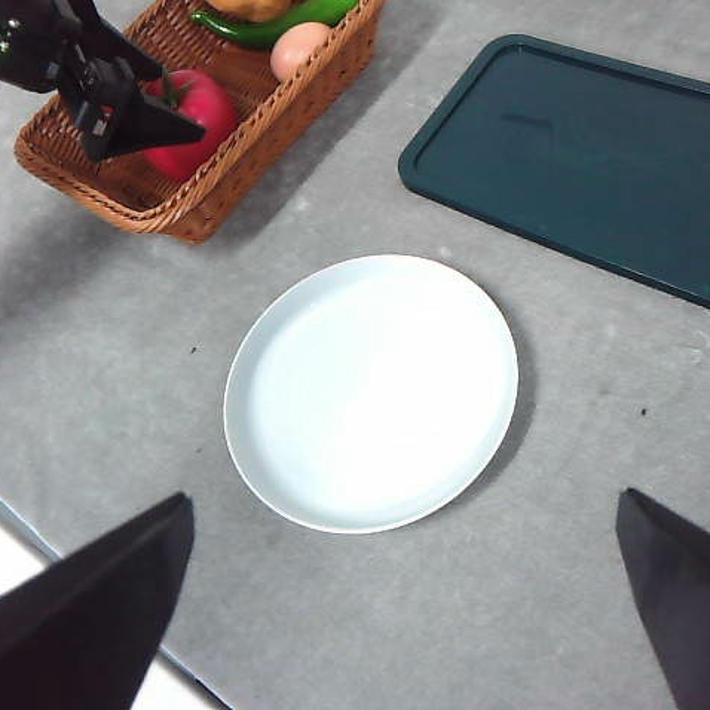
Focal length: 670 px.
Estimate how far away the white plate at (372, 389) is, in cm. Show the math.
True size ≈ 18.4 cm
Edge pixels: (263, 502), (478, 287)
Size in pixels = √((478 − 263)² + (502 − 287)²) = 304 px
Depth = focal length × true size ÷ size in pixels = 670 × 18.4 ÷ 304 = 40.6 cm
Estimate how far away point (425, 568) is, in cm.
36.6
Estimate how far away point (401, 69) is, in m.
0.551
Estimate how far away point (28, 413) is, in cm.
47.8
